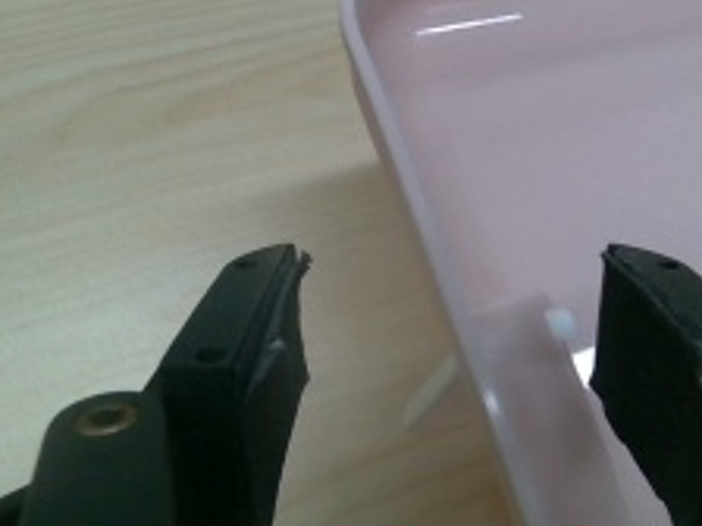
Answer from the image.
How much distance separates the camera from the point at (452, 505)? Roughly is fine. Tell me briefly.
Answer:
It's 8 inches away.
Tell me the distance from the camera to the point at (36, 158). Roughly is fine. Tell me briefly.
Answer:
Roughly 8 inches from the viewpoint.
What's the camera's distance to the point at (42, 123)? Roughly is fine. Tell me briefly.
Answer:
Roughly 8 inches.
